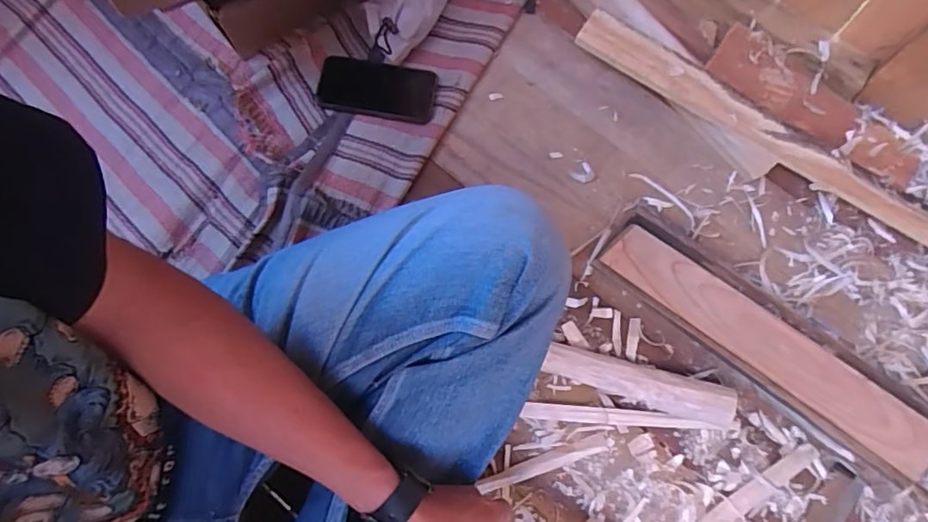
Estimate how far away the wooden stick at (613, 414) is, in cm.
60.9
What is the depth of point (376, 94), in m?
0.701
